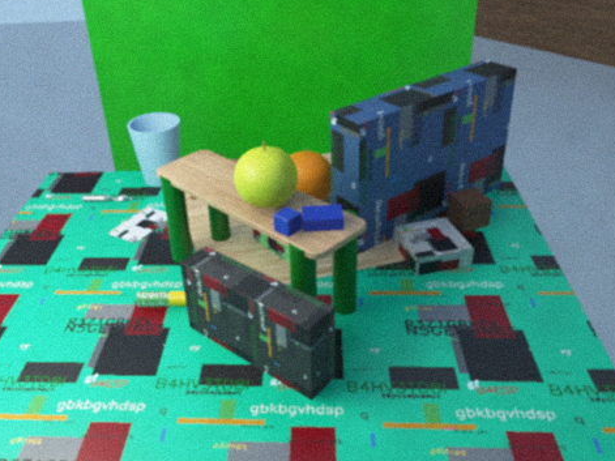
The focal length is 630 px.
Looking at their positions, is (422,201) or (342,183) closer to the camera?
(342,183)

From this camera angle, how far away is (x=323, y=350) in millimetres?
638

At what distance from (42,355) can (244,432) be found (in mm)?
262

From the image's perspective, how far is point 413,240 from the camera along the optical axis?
839mm

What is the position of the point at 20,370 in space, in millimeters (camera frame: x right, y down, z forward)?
(-319, 155, 692)

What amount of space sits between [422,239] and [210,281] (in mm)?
306

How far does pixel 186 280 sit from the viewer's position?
0.704m

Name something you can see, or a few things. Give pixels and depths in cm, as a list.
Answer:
- cube (287,222): 65.8 cm
- card (140,225): 93.7 cm
- block (323,218): 67.1 cm

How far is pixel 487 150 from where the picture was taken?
0.945 metres

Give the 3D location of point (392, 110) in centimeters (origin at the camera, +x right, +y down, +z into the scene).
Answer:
(10.5, -14.9, 79.0)

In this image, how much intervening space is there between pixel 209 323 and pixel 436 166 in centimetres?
38.7

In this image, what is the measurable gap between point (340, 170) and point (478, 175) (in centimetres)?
24.9

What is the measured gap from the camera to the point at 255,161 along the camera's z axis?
26.93 inches

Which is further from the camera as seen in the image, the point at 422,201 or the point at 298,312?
the point at 422,201

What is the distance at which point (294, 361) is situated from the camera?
641mm

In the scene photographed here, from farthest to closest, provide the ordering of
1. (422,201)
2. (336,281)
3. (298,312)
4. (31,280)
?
1. (422,201)
2. (31,280)
3. (336,281)
4. (298,312)

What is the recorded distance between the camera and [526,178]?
2.668 metres

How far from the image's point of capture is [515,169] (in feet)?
8.981
